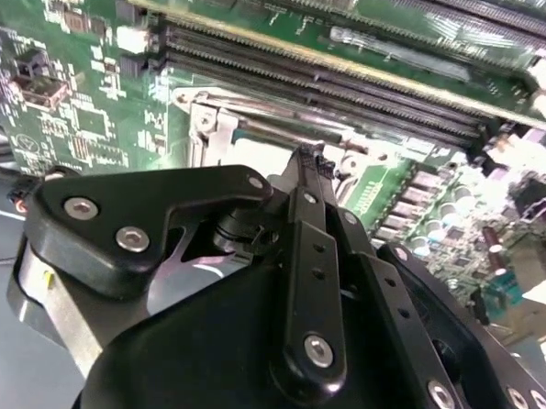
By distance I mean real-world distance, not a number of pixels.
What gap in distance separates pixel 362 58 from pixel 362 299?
0.071 m

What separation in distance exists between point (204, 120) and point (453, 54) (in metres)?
0.103

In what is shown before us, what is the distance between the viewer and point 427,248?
196 millimetres

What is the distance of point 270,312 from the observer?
76mm

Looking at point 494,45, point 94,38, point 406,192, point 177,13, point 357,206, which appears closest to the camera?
point 177,13

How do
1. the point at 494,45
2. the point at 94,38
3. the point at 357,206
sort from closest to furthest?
the point at 494,45, the point at 94,38, the point at 357,206

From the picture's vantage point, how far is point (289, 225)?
0.331 feet

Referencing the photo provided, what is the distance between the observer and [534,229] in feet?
0.599

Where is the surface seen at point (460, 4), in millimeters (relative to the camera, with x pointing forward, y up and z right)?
(111, 63, 59)

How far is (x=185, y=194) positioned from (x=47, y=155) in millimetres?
154

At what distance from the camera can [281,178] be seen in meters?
0.138

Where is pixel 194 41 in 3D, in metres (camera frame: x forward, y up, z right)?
(0.139, 0.063, -0.030)

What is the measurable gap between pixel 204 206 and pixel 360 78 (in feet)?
0.278

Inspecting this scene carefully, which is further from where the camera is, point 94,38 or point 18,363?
point 18,363

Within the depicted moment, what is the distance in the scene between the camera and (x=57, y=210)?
0.070 meters

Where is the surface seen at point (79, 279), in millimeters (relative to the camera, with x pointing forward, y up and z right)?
(71, -14, -37)

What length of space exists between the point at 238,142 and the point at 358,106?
0.055m

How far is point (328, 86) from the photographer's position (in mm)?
142

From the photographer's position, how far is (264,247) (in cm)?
10.8

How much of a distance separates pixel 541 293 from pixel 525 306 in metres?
0.038

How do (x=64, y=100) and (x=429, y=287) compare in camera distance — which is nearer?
(x=429, y=287)

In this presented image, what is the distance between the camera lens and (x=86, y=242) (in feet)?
0.221

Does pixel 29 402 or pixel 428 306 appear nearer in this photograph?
pixel 428 306
